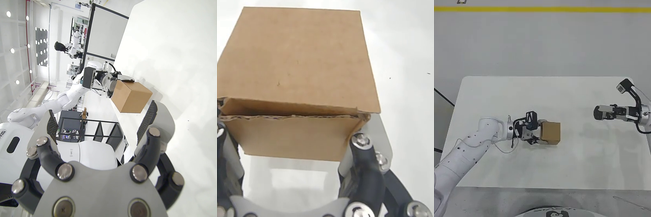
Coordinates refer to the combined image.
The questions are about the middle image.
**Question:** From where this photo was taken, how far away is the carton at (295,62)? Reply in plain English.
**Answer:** It's roughly 9.4 cm from the lens.

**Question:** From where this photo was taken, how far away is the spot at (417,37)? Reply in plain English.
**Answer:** It's roughly 29.3 cm from the lens.

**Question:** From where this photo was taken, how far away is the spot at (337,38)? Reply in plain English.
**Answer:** It's roughly 10.7 cm from the lens.

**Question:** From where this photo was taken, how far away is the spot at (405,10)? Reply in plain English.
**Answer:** It's roughly 31.4 cm from the lens.

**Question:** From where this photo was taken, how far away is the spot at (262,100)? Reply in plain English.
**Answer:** It's roughly 8.1 cm from the lens.

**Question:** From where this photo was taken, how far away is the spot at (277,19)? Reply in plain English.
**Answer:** It's roughly 11.0 cm from the lens.

